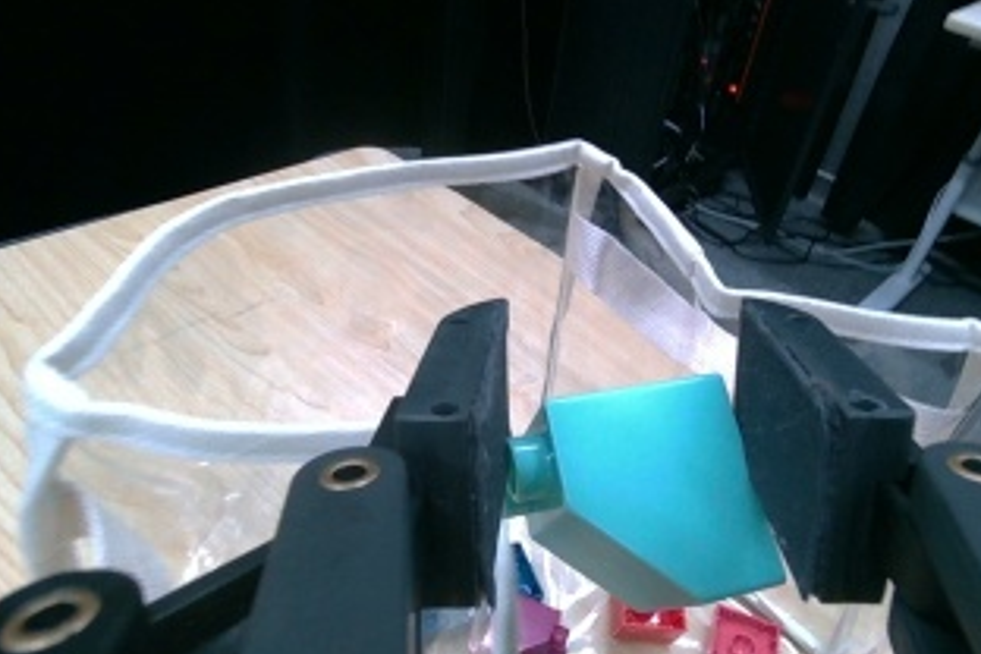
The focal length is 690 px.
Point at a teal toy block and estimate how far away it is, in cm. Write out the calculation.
Position in the image: (630, 488)
Edges: (529, 529), (747, 469)
Size in pixels = sqrt((747 - 529)**2 + (529 - 469)**2) = 226 px
True size ~ 3.4 cm
Distance = focal length * true size / size in pixels = 690 * 3.4 / 226 = 10.4 cm
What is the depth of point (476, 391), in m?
0.077
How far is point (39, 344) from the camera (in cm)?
41.4
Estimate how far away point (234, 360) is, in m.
0.429
